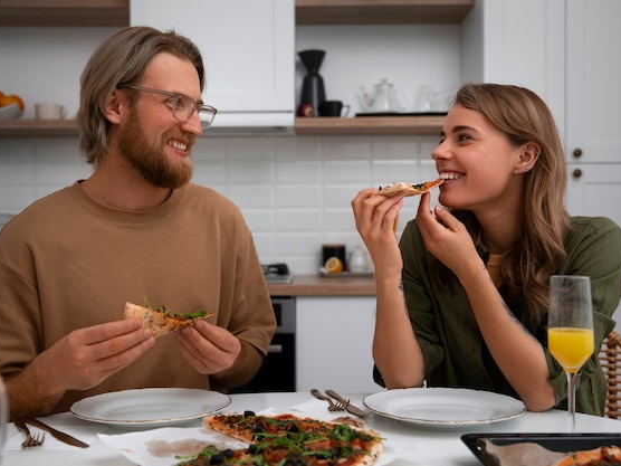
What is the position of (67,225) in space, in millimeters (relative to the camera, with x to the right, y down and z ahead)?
(-624, -20, 1832)

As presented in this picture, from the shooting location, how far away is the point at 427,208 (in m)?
1.75

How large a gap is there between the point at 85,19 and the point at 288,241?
159 cm

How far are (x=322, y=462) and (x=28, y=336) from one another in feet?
3.17

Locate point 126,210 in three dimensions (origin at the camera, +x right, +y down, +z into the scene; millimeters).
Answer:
(-489, -59, 1900)

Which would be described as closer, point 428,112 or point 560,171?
point 560,171

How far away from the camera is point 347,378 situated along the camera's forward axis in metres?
3.24

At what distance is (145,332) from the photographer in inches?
52.7

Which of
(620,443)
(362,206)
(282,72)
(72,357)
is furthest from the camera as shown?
(282,72)

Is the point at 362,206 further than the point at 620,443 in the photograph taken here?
Yes

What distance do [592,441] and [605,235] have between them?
0.76 metres

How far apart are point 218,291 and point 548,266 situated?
0.86 metres

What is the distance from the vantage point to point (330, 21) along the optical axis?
3815 mm

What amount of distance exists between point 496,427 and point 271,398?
18.6 inches

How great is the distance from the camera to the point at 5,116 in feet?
11.9

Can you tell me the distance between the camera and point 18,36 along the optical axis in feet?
12.7

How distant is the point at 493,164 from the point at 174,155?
83 centimetres

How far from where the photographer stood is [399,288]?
173 cm

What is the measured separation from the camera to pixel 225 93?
11.4 ft

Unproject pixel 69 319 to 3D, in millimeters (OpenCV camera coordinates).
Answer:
(-600, 214, 1779)

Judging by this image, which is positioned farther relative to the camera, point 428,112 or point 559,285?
point 428,112

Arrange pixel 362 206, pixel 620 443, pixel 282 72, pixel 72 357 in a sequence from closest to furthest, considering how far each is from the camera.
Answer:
pixel 620 443
pixel 72 357
pixel 362 206
pixel 282 72

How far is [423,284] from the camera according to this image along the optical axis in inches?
76.7
